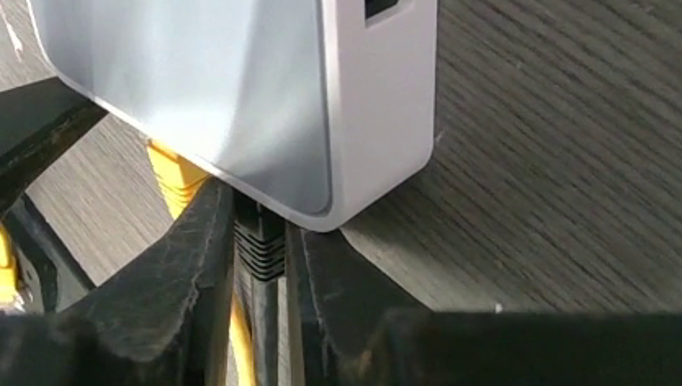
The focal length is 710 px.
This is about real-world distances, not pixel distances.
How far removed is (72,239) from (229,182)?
195 mm

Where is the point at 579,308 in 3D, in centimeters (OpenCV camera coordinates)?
(3.6, 1.7, 11.5)

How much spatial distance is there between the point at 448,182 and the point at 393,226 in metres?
0.02

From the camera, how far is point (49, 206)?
0.989 feet

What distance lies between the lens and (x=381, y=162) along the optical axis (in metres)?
0.11

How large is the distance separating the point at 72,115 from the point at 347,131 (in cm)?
8.4

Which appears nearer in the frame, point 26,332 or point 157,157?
point 26,332

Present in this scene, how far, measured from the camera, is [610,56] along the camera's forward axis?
0.09 meters

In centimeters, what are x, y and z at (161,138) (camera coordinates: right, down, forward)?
(-3.6, -1.1, 13.7)

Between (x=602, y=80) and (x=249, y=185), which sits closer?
(x=602, y=80)

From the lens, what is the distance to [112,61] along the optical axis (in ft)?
0.45

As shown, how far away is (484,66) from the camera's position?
4.12 inches

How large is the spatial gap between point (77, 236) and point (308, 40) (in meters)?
0.23

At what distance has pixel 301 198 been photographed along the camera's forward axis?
111 mm

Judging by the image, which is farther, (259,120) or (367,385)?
(259,120)

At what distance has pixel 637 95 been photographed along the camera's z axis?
91mm

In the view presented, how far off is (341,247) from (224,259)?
0.02 meters

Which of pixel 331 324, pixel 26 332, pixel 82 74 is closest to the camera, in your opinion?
pixel 26 332

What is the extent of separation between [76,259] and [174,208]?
6.21 inches

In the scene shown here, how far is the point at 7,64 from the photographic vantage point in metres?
0.26

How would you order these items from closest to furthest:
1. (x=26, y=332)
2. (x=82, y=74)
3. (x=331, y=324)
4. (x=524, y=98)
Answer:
(x=26, y=332) → (x=331, y=324) → (x=524, y=98) → (x=82, y=74)

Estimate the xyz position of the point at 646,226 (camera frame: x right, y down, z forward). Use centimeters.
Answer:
(4.1, 0.4, 9.9)

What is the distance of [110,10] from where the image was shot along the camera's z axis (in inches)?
5.01
